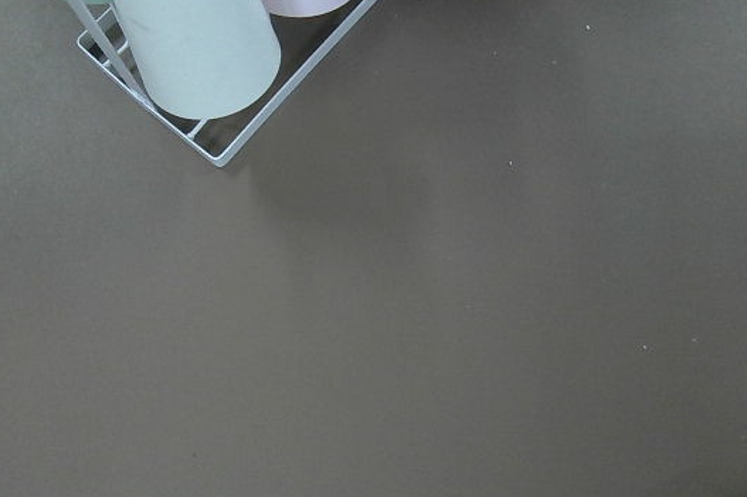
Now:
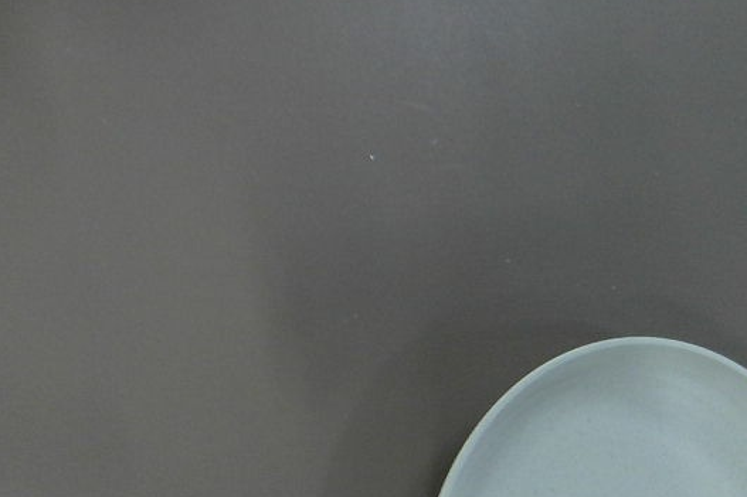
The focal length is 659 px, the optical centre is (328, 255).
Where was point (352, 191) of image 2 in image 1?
[627, 370]
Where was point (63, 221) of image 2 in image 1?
[439, 367]
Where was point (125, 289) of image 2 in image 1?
[471, 415]
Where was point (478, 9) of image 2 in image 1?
[741, 240]
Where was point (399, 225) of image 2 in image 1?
[659, 398]
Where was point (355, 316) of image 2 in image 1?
[619, 458]
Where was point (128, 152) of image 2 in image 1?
[480, 327]
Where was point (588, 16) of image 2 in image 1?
out of view
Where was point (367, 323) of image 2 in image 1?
[628, 464]
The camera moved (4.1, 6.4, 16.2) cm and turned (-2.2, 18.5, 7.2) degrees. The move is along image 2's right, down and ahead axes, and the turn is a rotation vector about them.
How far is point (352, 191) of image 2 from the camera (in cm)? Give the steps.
Same point in image 1: (627, 370)
Lens distortion: small
Corrected for the turn = (627, 370) rotated by (2.2, -18.5, -7.2) degrees = (405, 313)
Disparity in y = 313 - 191 = 122 px
Pixels from centre = 313 - 255 = 58 px
Depth = (focal length · move down - pixels from centre · move ahead) / disparity = (659 · 6.4 - 58 · 16.2) / 122 = (4217.6 - 939.6) / 122 = 3278 / 122 = 26.9 cm
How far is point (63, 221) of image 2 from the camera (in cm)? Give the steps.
Same point in image 1: (439, 367)
Lens distortion: small
Corrected for the turn = (439, 367) rotated by (2.2, -18.5, -7.2) degrees = (236, 339)
Disparity in x = 236 - 63 = 173 px
Pixels from centre = 236 - 328 = -92 px
Depth = (focal length · move right - pixels from centre · move ahead) / disparity = (659 · 4.1 - (-92) · 16.2) / 173 = (2701.9 - (-1490.4)) / 173 = 4192.3 / 173 = 24.2 cm
